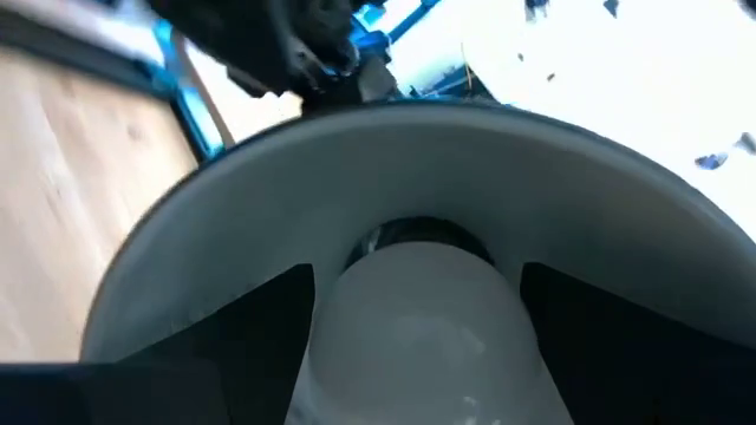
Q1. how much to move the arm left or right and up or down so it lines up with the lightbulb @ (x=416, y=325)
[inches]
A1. 0.1in to the left; 0.1in down

